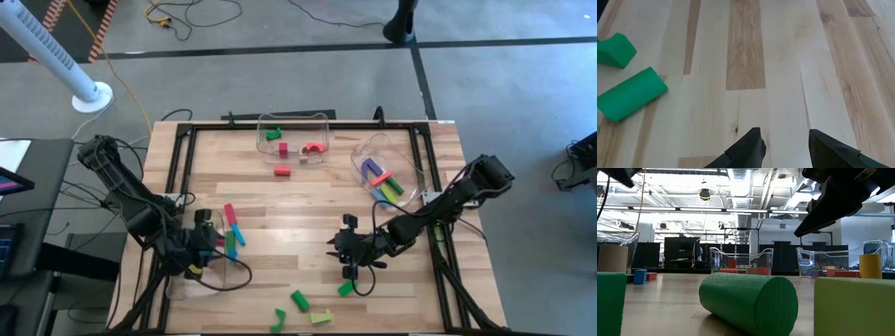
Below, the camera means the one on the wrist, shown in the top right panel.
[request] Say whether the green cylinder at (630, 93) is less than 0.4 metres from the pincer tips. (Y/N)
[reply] Y.
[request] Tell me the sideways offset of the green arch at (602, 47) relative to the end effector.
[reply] 19 centimetres to the left.
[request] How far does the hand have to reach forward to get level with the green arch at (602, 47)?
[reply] 13 centimetres.
